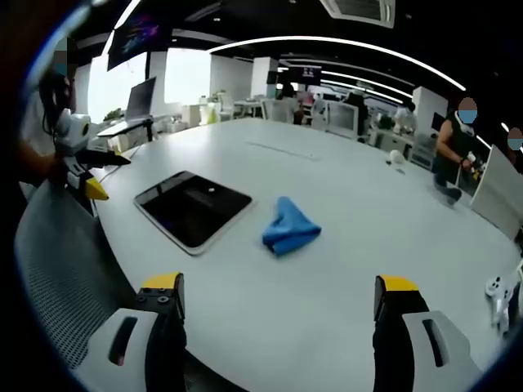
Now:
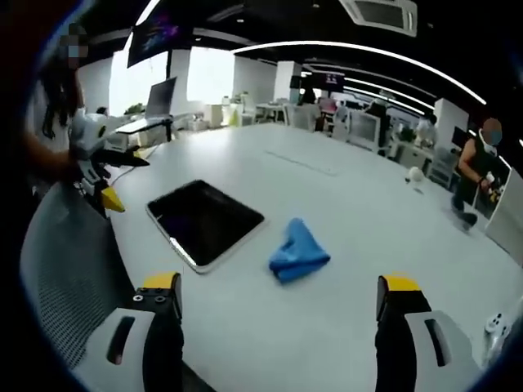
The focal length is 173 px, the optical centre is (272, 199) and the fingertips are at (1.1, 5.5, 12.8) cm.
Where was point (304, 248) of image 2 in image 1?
[294, 221]
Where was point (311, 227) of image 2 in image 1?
[299, 204]
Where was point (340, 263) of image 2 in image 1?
[331, 235]
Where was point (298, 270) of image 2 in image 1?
[292, 241]
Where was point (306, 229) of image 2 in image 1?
[295, 206]
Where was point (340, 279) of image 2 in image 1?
[333, 250]
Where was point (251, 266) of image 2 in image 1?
[244, 242]
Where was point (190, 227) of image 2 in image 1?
[179, 214]
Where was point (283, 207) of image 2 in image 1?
[268, 190]
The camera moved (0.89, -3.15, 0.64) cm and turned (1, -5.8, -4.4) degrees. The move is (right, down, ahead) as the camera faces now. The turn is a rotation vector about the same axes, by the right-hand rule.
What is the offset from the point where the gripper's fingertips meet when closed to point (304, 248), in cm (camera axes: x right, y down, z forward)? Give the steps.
Same point in image 1: (294, 221)
Lens distortion: too large to triangulate
Depth by eye ≈ 24.6 cm
Right of the camera ≈ 4.7 cm
Down from the camera ≈ 7.2 cm
From the fingertips = (right, down, depth) − fingertips = (4.7, 7.2, 24.6) − (1.1, 5.5, 12.8) = (3.6, 1.7, 11.8) cm
Would closing now pinch that exact spot? no
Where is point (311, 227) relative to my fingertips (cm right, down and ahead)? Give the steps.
Same point in image 1: (299, 204)
Lens distortion: too large to triangulate
Depth by eye ≈ 32.0 cm
Right of the camera ≈ 7.5 cm
Down from the camera ≈ 5.3 cm
From the fingertips = (right, down, depth) − fingertips = (7.5, 5.3, 32.0) − (1.1, 5.5, 12.8) = (6.4, -0.2, 19.2) cm
Would closing now pinch that exact spot? no
